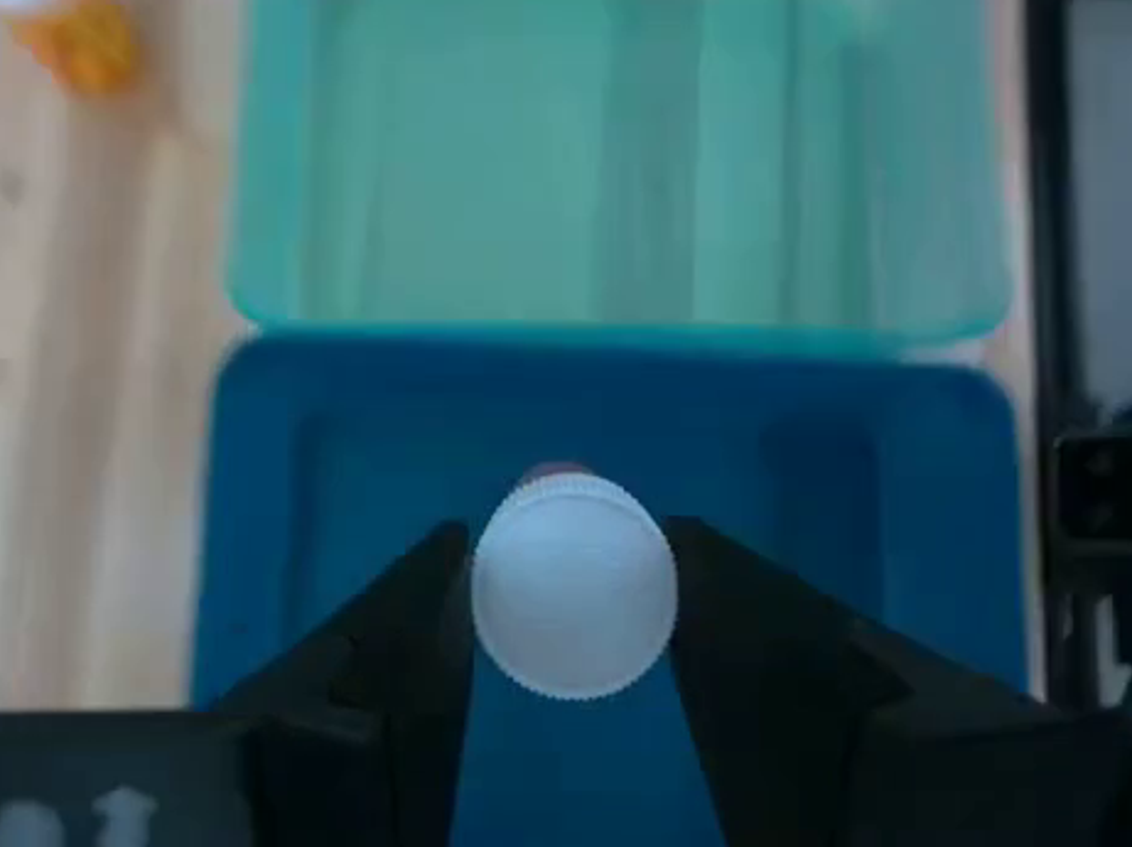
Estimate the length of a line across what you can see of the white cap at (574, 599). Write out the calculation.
True span: about 2.6 cm
Edges: (574, 475), (574, 698)
Span in the image = 698 - 475 = 223 px
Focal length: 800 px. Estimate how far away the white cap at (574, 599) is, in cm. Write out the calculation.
Distance from the camera = focal length * true span / span in the image = 800 * 2.6 / 223 = 9.3 cm
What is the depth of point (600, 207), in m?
0.320
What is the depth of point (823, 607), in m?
0.076
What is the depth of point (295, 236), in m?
0.315
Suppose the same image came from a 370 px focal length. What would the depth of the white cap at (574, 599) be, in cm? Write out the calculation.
Distance from the camera = focal length * true span / span in the image = 370 * 2.6 / 223 = 4.3 cm
